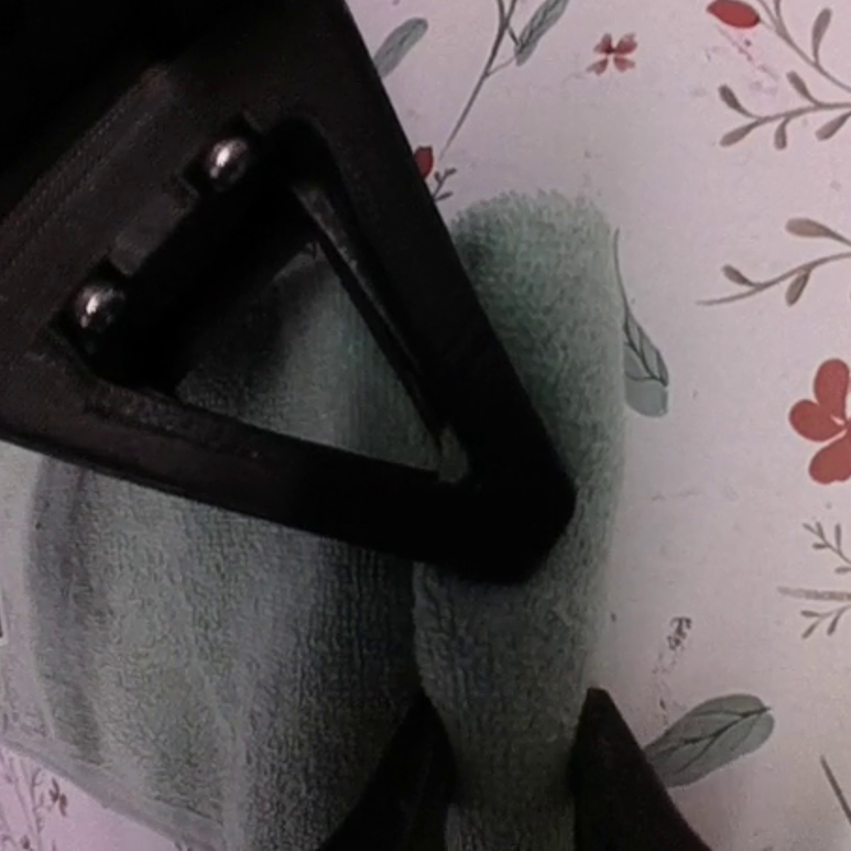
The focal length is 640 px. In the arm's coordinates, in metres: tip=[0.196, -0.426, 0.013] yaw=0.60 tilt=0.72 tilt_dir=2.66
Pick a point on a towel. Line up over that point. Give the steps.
Towel: pixel (214, 668)
Going straight down, the gripper lands at: (513, 715)
Error right in the image ~ -0.060 m
Error up in the image ~ 0.001 m
Image right, in the arm's axes = (cos(yaw), sin(yaw)) = (cos(0.60), sin(0.60)) = (0.825, 0.565)
Image up, in the arm's axes = (-sin(yaw), cos(yaw)) = (-0.565, 0.825)
Move = error right * image right + error up * image up = -0.060 * (0.825, 0.565) + 0.001 * (-0.565, 0.825) = (-0.050, -0.033) m
New position = tip + move = (0.196, -0.426) + (-0.050, -0.033) = (0.146, -0.459) m
Length of the move = sqrt((-0.050)**2 + (-0.033)**2) = 0.060 m
Lined up before the move (within 0.02 m)? 0.060 >= 0.02, so no
